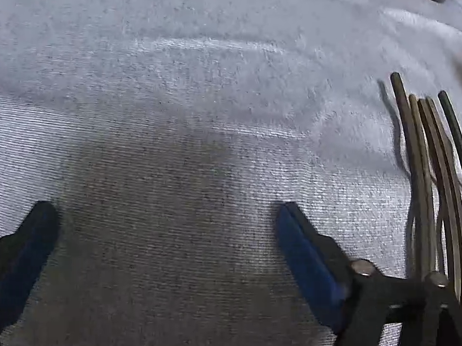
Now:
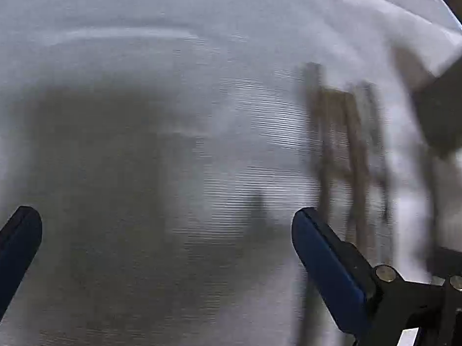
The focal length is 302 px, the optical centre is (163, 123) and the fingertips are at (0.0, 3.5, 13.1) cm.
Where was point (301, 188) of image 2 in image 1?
[395, 189]
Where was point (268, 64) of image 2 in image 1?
[350, 76]
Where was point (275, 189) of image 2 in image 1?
[372, 189]
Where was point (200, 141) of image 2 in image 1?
[298, 142]
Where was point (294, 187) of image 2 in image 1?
[389, 188]
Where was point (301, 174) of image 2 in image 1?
[392, 176]
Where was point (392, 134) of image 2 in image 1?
out of view
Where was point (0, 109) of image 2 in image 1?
[79, 105]
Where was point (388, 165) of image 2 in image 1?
out of view
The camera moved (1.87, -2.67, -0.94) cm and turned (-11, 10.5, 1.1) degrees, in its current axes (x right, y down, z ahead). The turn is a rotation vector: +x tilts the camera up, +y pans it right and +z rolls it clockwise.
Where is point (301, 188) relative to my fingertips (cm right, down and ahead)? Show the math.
In image 1: (395, 189)
Lens distortion: too large to triangulate
Estimated depth ≈ 14.6 cm
Right of the camera ≈ 7.3 cm
Down from the camera ≈ 3.5 cm
Offset = (right, down, depth) − fingertips = (7.3, 3.5, 14.6) − (0.0, 3.5, 13.1) = (7.3, 0.0, 1.5) cm
Between the fingers? no
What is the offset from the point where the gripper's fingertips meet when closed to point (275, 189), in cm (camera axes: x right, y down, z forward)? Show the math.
In image 1: (372, 189)
Lens distortion: too large to triangulate
Estimated depth ≈ 14.4 cm
Right of the camera ≈ 5.7 cm
Down from the camera ≈ 3.4 cm
Offset = (right, down, depth) − fingertips = (5.7, 3.4, 14.4) − (0.0, 3.5, 13.1) = (5.7, -0.1, 1.3) cm
Between the fingers? no
